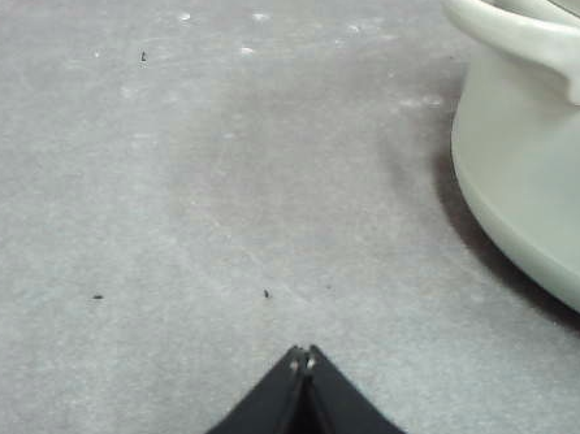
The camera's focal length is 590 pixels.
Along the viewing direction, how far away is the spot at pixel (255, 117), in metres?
0.384 m.
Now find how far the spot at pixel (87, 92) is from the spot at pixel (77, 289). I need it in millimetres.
185 mm.
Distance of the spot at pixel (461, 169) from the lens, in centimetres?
28.4 cm.
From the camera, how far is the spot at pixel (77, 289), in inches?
10.2 in.
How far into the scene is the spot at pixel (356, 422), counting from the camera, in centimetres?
9.2 cm.
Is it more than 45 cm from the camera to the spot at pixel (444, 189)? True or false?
False.
